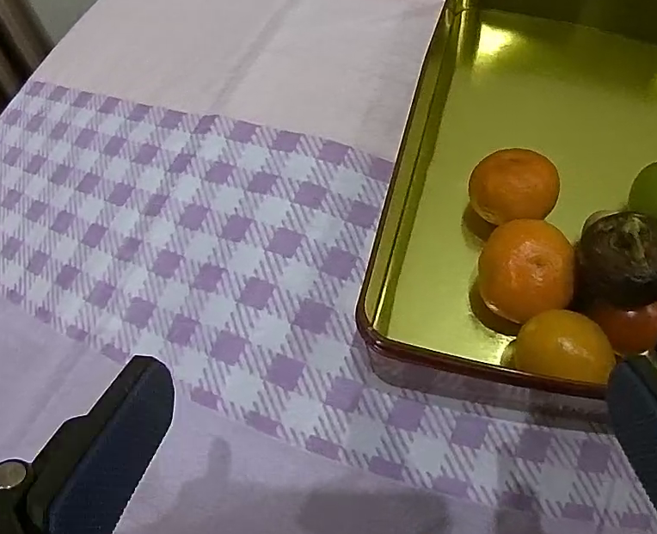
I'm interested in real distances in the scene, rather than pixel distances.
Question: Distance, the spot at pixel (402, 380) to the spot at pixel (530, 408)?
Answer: They're about 5.2 centimetres apart.

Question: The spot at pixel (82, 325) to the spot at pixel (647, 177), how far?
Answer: They're about 26.8 centimetres apart.

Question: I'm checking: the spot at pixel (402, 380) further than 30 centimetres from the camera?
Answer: No.

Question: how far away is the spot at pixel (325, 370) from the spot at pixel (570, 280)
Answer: 10.2 centimetres or so.

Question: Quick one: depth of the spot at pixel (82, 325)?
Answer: Its depth is about 23.6 centimetres.

